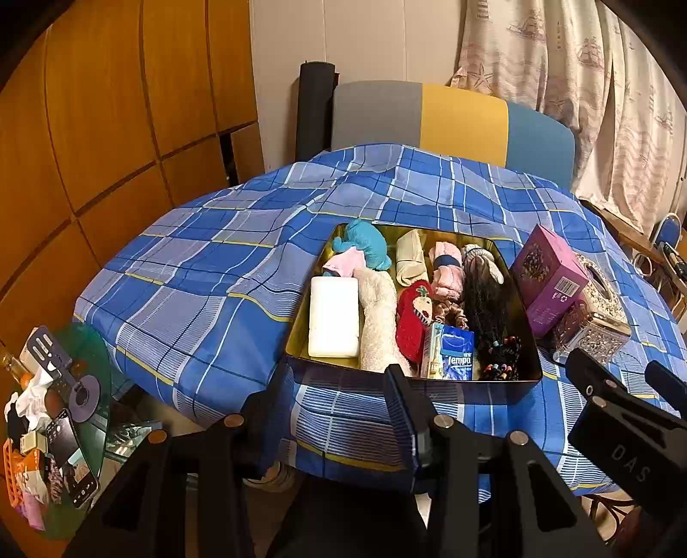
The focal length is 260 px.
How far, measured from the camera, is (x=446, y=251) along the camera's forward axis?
15.12 inches

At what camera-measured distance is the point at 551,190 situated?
0.649 m

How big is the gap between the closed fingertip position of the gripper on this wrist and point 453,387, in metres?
0.153

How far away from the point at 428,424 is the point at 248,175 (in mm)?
1478

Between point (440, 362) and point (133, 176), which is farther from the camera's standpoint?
point (133, 176)

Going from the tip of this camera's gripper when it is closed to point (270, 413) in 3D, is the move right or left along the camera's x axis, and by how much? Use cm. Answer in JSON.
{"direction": "left", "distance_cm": 2.3}

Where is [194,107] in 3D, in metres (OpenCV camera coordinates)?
(-0.586, -0.789, 0.746)

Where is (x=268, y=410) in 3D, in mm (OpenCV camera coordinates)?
(-24, 38, 83)

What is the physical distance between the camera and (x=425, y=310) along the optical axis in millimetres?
295

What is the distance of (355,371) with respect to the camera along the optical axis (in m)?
0.236

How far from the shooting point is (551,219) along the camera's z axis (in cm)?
58.5

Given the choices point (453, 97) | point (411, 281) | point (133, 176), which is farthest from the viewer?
point (453, 97)

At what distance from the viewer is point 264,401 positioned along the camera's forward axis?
89mm

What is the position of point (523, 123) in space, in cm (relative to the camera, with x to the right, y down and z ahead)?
(78.8, -74.7, 72.1)

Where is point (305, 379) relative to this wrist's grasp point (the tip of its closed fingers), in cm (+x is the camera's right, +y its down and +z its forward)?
(-3.4, 5.1, 14.3)

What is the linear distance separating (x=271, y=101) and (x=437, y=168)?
1.065 m

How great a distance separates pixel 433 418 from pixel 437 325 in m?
0.206

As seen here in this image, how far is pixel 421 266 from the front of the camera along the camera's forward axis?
0.375m

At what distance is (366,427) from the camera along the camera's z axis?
9.43 inches

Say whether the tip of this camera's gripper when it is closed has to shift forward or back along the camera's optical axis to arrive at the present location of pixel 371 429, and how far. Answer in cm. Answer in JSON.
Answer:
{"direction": "forward", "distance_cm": 10.7}

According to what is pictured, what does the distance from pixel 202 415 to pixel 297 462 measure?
0.132m

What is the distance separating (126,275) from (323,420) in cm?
54.6

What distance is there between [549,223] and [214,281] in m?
0.890

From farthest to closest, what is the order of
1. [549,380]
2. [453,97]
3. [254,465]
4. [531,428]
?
[453,97]
[549,380]
[531,428]
[254,465]

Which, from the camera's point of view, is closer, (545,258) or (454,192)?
(545,258)

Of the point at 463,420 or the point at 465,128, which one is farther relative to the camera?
the point at 465,128

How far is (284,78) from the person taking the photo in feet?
3.376
